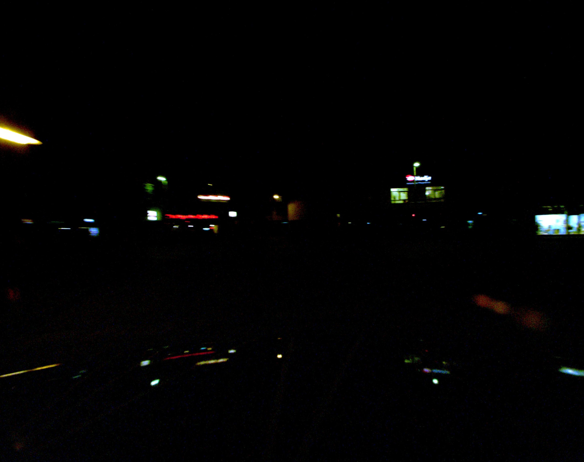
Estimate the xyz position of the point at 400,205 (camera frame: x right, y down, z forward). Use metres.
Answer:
(13.13, -3.37, 25.03)

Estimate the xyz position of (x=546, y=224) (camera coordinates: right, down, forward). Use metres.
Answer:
(29.39, -1.02, 23.76)

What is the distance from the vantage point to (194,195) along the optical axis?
3187 cm

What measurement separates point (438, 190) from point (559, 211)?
57.7 ft

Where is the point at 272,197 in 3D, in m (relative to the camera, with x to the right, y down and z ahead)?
(-4.95, -8.68, 49.54)

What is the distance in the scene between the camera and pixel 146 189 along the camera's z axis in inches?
946

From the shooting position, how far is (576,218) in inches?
896

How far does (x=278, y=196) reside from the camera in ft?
136

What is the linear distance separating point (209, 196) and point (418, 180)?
96.9ft

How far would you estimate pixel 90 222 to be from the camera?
101 ft

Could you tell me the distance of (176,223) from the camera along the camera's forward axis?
3067 cm

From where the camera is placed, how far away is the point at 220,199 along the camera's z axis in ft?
111

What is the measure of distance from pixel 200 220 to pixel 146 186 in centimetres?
940

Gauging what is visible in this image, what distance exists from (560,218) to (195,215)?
46282 millimetres

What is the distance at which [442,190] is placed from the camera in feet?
80.5

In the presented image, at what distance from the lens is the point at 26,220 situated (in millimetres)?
32877
